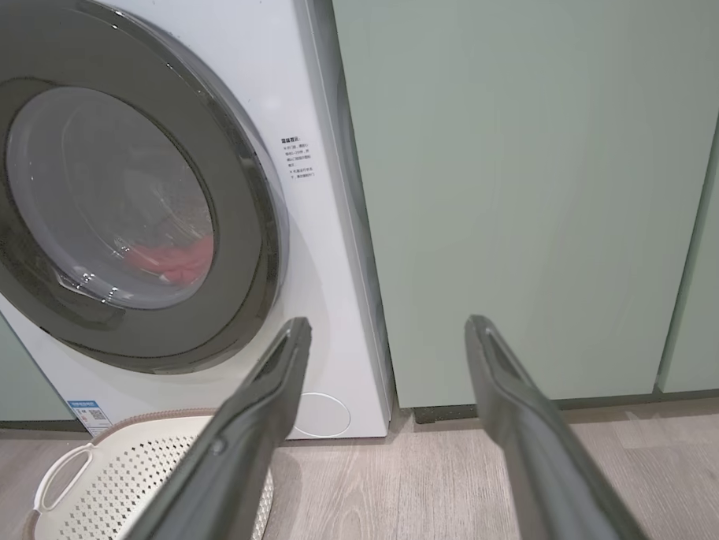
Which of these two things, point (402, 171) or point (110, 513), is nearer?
point (402, 171)

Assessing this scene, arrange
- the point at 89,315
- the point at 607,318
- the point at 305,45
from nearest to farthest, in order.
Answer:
the point at 305,45, the point at 607,318, the point at 89,315

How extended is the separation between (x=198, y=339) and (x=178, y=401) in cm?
21.0

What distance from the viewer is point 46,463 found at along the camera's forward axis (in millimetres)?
845

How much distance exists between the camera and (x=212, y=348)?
1.918 feet

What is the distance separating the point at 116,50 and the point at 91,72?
0.173 ft

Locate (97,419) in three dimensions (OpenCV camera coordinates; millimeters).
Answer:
(-531, 304, 784)

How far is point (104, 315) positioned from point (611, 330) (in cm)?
79.0

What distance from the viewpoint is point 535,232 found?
508 mm

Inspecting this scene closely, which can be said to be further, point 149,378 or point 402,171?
point 149,378

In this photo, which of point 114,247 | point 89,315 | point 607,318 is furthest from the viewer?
point 114,247

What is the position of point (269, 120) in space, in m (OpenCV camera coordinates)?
(-0.105, -0.176, 0.475)

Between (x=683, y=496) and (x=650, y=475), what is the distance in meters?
0.05

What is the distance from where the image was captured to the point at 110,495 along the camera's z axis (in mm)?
644

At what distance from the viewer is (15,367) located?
0.77 metres

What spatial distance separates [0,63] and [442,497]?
0.83m

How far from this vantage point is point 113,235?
0.67 metres

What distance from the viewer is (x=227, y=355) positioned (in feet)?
1.92

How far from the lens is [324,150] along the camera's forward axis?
48.3cm

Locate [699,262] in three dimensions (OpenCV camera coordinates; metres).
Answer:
(0.474, -0.013, 0.497)

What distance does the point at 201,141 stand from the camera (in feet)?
1.54

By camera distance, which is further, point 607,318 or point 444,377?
point 444,377

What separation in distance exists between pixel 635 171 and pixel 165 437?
2.751 ft
